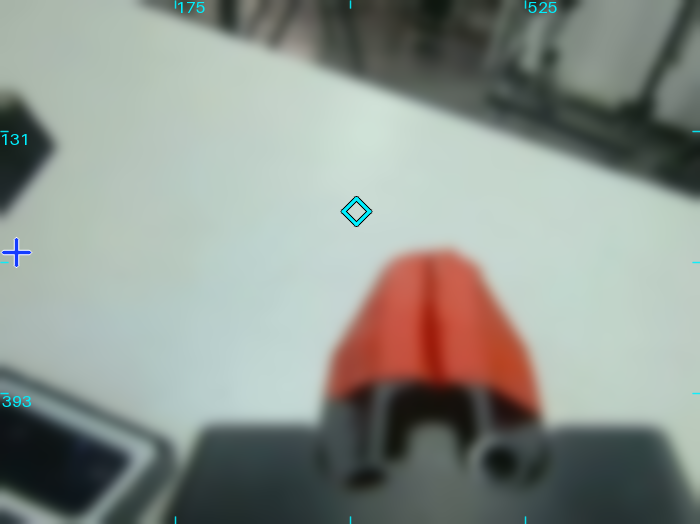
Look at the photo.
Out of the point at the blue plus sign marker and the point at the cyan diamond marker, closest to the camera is the point at the blue plus sign marker.
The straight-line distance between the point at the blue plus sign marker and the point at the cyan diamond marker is 22.1 cm.
